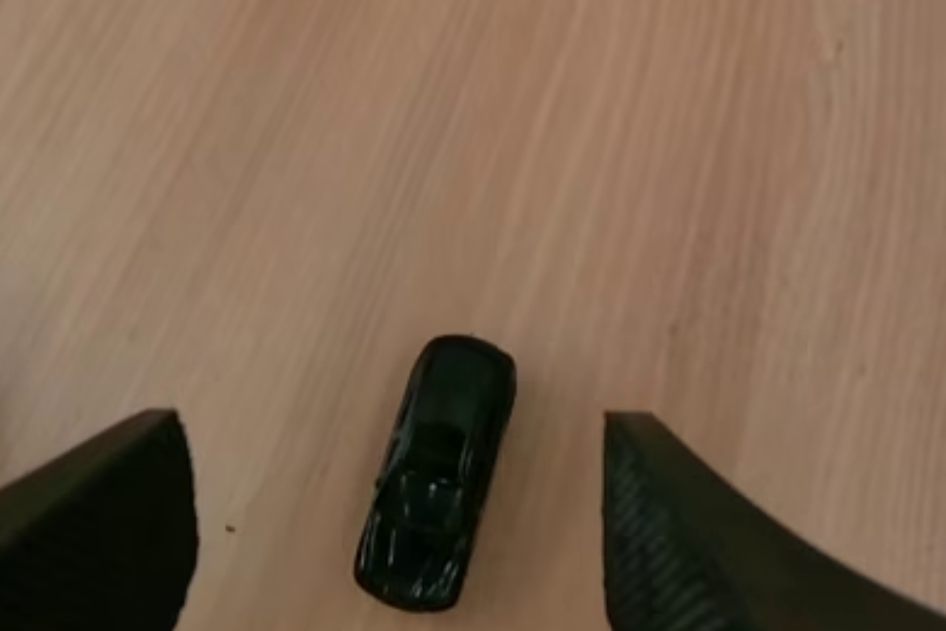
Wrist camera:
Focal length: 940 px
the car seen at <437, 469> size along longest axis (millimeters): 67
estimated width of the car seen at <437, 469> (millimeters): 27
